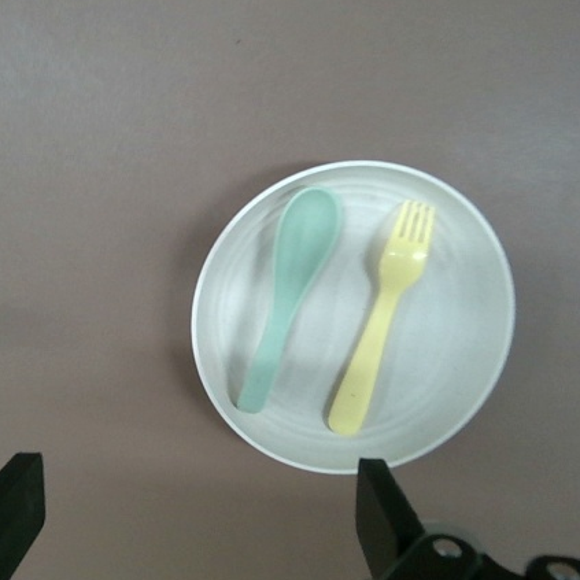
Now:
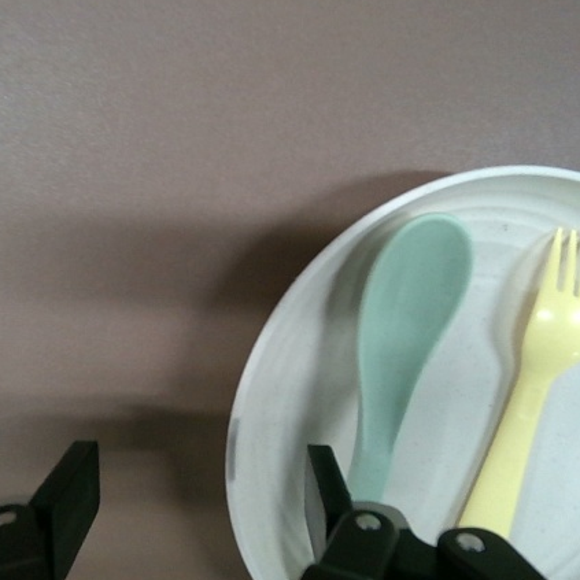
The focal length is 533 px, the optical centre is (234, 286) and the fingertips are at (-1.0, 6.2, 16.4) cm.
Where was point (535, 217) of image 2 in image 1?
[391, 192]
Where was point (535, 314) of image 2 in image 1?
[386, 252]
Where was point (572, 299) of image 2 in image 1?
[408, 243]
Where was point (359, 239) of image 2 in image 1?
[276, 198]
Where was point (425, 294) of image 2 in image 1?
[312, 233]
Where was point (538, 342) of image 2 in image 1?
[388, 269]
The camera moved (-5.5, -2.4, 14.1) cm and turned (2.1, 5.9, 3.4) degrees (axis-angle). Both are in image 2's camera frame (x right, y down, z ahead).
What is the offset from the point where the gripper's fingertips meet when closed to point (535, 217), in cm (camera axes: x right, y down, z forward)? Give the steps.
Same point in image 1: (391, 192)
Lens distortion: small
Corrected for the turn = (391, 192) rotated by (-2.1, -5.9, -3.4) degrees = (327, 207)
Parallax in x = 327 - 535 = -208 px
Pixels from centre = 327 - 234 = 93 px
Depth = (focal length · move right - pixels from centre · move ahead) / parallax = (533 · (-5.5) - 93 · 14.1) / (-208) = (-2931.5 - 1311.3) / (-208) = -4242.8 / (-208) = 20.4 cm
Right of the camera = (x - centre x) · depth / focal length = (535 - 234) · 20.4 / 533 = 11.5 cm
Down from the camera = (y - centre y) · depth / focal length = (217 - 286) · 20.4 / 533 = -2.6 cm
From the fingertips = (right, down, depth) - fingertips = (11.5, -2.6, 20.4) - (-1.0, 6.2, 16.4) = (12.5, -8.8, 4.0) cm
Between the fingers? no
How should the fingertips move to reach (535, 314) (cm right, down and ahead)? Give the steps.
Same point in image 1: (386, 252)
Lens distortion: small
Corrected for the turn = (386, 252) rotated by (-2.1, -5.9, -3.4) degrees = (326, 265)
Parallax in x = 326 - 535 = -209 px
Pixels from centre = 326 - 234 = 92 px
Depth = (focal length · move right - pixels from centre · move ahead) / parallax = (533 · (-5.5) - 92 · 14.1) / (-209) = (-2931.5 - 1297.2) / (-209) = -4228.7 / (-209) = 20.2 cm
Right of the camera = (x - centre x) · depth / focal length = (535 - 234) · 20.2 / 533 = 11.4 cm
Down from the camera = (y - centre y) · depth / focal length = (314 - 286) · 20.2 / 533 = 1.1 cm
From the fingertips = (right, down, depth) - fingertips = (11.4, 1.1, 20.2) - (-1.0, 6.2, 16.4) = (12.4, -5.1, 3.8) cm
Between the fingers? no
